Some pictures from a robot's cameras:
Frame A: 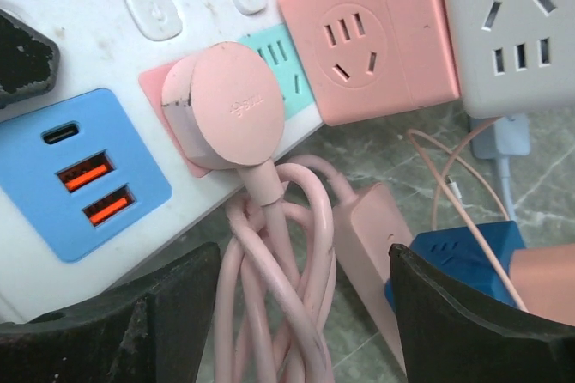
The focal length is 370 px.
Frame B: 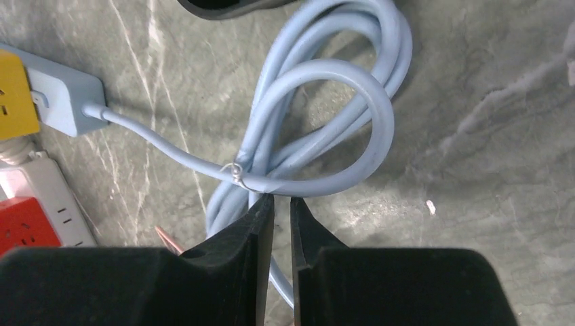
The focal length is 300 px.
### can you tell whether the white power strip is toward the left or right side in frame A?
left

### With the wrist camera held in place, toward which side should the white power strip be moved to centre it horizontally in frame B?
right

